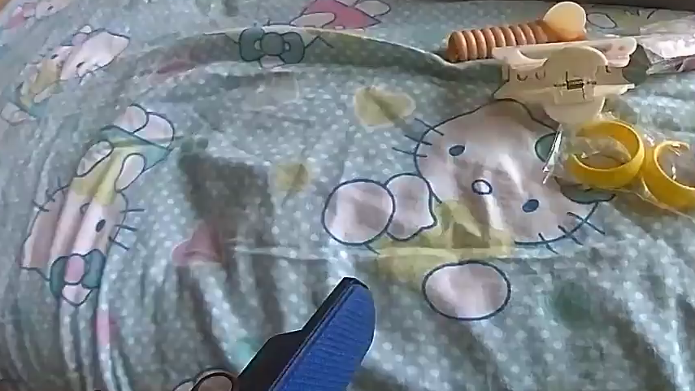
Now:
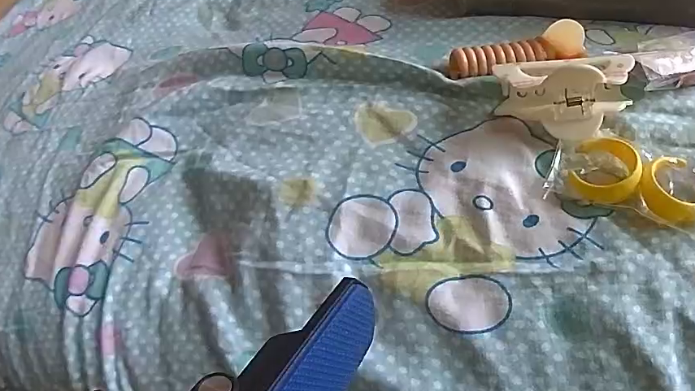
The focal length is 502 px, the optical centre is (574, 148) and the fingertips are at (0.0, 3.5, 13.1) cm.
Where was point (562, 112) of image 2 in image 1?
[563, 95]
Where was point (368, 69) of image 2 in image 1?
[366, 53]
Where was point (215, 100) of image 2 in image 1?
[211, 86]
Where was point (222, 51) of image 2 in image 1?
[219, 37]
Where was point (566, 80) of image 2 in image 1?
[566, 62]
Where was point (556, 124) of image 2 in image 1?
[557, 108]
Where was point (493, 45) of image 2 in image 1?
[492, 29]
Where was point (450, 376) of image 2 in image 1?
[447, 364]
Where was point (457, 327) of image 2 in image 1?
[454, 313]
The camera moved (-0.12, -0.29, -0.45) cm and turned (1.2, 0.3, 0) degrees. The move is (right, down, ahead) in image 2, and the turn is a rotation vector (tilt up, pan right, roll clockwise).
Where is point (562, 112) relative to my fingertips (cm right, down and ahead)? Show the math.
Match in image 1: (563, 95)
Lens distortion: small
With the camera's turn undone = (563, 95) rotated by (-1.2, -0.3, 0) degrees = (560, 106)
Shift in y = 106 − 112 = -6 px, too small to triangulate
Estimated depth ≈ 24.6 cm
Right of the camera = (x − centre x) × depth / focal length = (562 − 574) × 24.6 / 502 = -0.6 cm
Down from the camera = (y − centre y) × depth / focal length = (112 − 148) × 24.6 / 502 = -1.8 cm
From the fingertips = (right, down, depth) − fingertips = (-0.6, -1.8, 24.6) − (0.0, 3.5, 13.1) = (-0.6, -5.3, 11.5) cm
Would closing now pinch that exact spot? no
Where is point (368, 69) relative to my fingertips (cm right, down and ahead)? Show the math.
Match in image 1: (366, 53)
Lens distortion: too large to triangulate
Estimated depth ≈ 25.7 cm
Right of the camera ≈ -11.3 cm
Down from the camera ≈ -4.3 cm
From the fingertips = (right, down, depth) − fingertips = (-11.3, -4.3, 25.7) − (0.0, 3.5, 13.1) = (-11.3, -7.8, 12.6) cm
Would closing now pinch that exact spot? no
